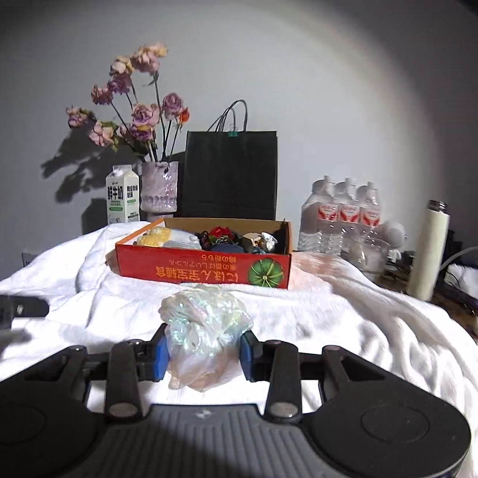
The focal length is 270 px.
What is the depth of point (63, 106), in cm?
90.0
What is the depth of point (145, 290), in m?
0.473
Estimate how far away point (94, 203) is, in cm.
98.5
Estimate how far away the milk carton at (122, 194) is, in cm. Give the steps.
True span ≈ 9.6 cm
Edge pixels: (106, 195), (139, 193)
Apparent span = √((139 − 106)² + (195 − 193)²) = 33 px
Depth = focal length × true span / apparent span = 270 × 9.6 / 33 = 78.5 cm
